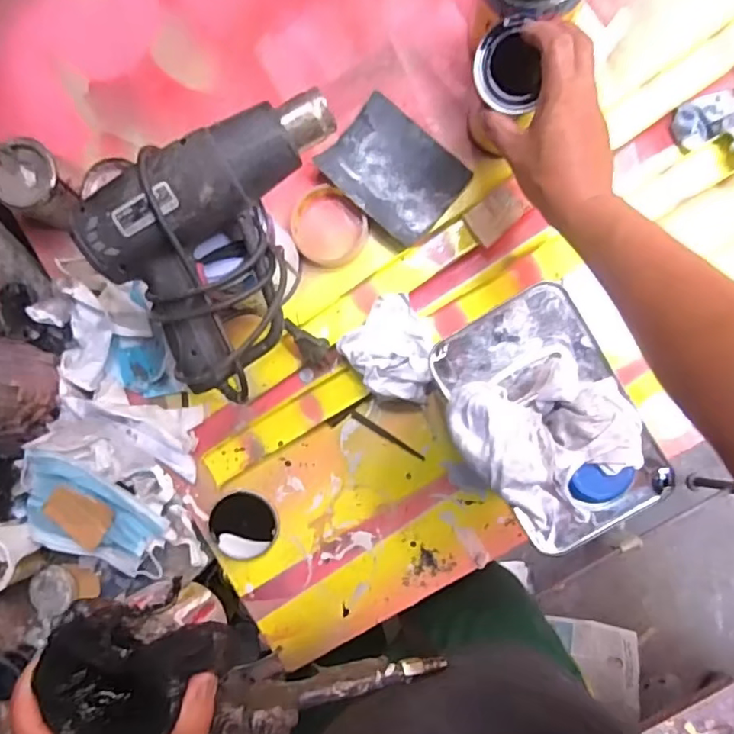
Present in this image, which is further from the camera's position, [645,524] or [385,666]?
[645,524]

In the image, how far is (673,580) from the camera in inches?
47.81

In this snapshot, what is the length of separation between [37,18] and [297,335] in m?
0.46

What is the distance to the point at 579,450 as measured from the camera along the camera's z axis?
0.36 m

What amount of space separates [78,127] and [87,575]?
1.707 ft

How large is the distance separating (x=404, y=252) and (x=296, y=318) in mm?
139

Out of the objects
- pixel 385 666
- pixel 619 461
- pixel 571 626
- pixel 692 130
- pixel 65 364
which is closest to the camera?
pixel 619 461

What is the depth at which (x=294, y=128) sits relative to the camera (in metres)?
0.48

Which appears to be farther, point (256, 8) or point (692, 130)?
point (256, 8)

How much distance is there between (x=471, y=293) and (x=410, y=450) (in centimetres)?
18.2

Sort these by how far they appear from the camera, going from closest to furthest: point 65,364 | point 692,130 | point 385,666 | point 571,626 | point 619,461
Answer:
point 619,461 → point 385,666 → point 692,130 → point 65,364 → point 571,626

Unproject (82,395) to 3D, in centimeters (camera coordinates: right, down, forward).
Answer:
(-32.3, 3.8, 66.5)

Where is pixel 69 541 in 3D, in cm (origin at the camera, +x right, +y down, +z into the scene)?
(-34.7, 20.8, 66.1)

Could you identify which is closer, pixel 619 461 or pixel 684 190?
pixel 619 461

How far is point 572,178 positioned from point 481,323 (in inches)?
6.46

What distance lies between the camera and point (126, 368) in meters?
0.67

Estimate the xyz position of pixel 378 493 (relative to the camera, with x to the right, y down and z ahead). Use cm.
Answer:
(1.3, 14.6, 63.3)

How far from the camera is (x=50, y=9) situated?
70.1 centimetres

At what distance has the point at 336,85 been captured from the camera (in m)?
0.67

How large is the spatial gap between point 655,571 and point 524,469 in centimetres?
114.1

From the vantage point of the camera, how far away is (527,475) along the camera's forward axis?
1.150 feet

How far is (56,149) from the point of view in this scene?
689mm

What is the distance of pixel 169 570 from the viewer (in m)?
0.67
